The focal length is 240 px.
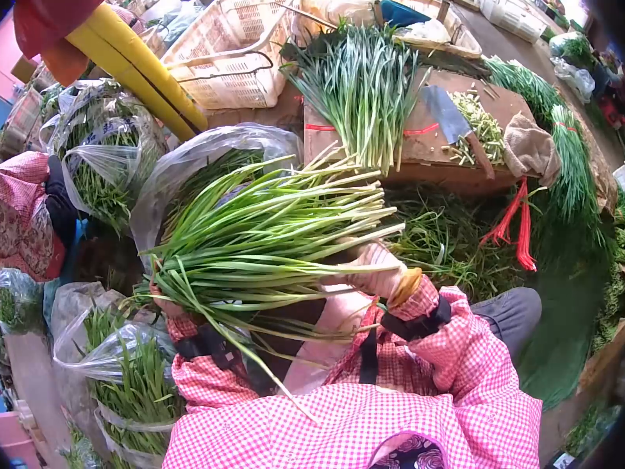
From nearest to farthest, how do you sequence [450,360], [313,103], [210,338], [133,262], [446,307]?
[450,360] < [446,307] < [210,338] < [313,103] < [133,262]

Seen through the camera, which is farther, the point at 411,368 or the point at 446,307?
the point at 411,368

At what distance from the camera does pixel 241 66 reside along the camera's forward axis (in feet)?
2.084

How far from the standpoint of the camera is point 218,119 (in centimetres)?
93.4

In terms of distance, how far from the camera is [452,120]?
1.577 feet

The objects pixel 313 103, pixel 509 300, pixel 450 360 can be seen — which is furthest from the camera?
pixel 313 103

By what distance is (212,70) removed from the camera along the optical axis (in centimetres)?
64.4

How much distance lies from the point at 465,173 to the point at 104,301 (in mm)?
987

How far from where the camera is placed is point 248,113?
0.907 m

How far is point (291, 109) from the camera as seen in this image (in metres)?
0.904

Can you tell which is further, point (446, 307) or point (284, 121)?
point (284, 121)

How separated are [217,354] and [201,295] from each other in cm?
8.6

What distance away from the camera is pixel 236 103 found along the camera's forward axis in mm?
871

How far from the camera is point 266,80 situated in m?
0.734

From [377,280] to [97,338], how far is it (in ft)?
1.549

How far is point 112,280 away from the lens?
771mm

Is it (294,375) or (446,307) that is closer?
(446,307)

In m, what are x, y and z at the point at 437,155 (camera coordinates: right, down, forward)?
(0.286, -0.178, 0.471)

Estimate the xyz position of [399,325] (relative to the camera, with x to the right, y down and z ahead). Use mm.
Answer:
(122, 125, 300)

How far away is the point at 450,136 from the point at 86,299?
1.033 m

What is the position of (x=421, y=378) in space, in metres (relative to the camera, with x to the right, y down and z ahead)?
(0.176, 0.226, 0.303)

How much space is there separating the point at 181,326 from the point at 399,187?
1.873ft

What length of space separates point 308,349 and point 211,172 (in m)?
0.594
